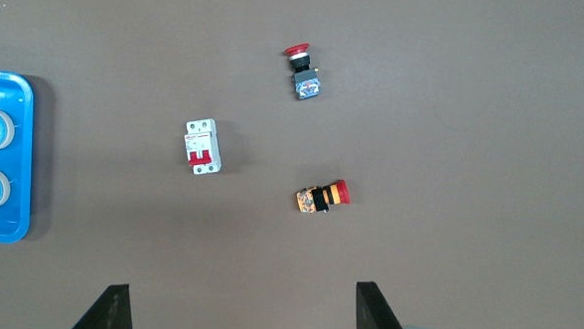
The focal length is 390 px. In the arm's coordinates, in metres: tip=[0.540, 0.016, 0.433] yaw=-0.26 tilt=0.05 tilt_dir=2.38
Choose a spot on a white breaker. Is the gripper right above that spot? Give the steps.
White breaker: at (201, 138)
Spot straight below the gripper: (271, 161)
Gap right in the image ~ -0.095 m
Gap up in the image ~ 0.042 m
Image right, in the arm's axes = (cos(yaw), sin(yaw)) = (cos(-0.26), sin(-0.26)) = (0.966, -0.257)
Image up, in the arm's axes = (-sin(yaw), cos(yaw)) = (0.257, 0.966)
Move = gap right * image right + gap up * image up = -0.095 * (0.966, -0.257) + 0.042 * (0.257, 0.966) = (-0.081, 0.065) m
New position = tip + move = (0.540, 0.016) + (-0.081, 0.065) = (0.459, 0.081) m
Length of the move = sqrt((-0.081)**2 + 0.065**2) = 0.104 m
Lined up (within 0.02 m)? 0.104 >= 0.02, so no
